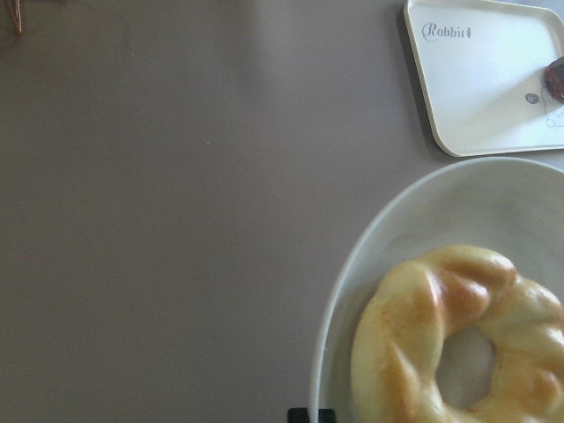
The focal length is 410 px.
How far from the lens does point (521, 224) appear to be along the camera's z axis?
201 mm

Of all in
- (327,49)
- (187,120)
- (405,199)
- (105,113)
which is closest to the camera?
(405,199)

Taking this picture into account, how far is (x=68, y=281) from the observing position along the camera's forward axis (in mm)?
328

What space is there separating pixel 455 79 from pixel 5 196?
515mm

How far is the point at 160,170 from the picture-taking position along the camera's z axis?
1.221 feet

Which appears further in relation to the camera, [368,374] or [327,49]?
[327,49]

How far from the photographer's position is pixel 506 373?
0.177m

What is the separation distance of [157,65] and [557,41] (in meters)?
0.606

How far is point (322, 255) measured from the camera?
0.415 m

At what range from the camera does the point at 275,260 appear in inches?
15.54

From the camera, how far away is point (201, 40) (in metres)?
0.413

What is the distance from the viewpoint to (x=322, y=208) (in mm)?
425

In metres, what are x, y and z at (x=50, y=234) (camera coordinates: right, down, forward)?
(-0.187, 0.017, 0.330)

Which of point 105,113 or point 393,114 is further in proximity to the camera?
point 393,114

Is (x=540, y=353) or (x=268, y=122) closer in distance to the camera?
(x=540, y=353)

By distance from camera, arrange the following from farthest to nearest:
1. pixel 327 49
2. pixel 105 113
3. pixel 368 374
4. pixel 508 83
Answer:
pixel 508 83 → pixel 327 49 → pixel 105 113 → pixel 368 374

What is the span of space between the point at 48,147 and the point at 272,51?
24.2cm

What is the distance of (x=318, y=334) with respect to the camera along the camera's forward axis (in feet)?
1.297

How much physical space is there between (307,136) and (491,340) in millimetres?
296

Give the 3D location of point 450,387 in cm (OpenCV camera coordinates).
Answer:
(7.2, 7.5, 17.6)

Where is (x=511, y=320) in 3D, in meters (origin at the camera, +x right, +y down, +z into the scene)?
(0.099, 0.046, 0.178)

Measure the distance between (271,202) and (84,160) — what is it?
17.2 centimetres

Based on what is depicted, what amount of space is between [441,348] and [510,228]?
80 millimetres
